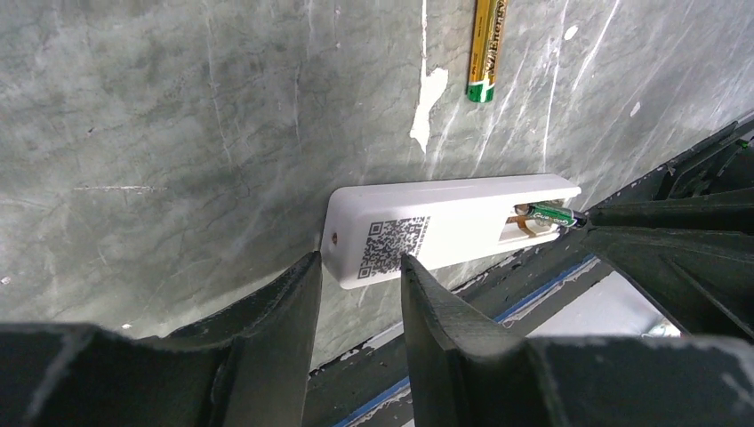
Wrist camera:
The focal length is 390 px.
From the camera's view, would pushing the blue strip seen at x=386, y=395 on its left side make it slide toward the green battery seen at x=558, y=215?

Yes

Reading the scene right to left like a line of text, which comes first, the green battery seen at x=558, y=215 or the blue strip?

The green battery

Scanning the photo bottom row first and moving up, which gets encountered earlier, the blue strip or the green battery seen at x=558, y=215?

The blue strip

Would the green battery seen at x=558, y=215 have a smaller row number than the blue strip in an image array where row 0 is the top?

Yes

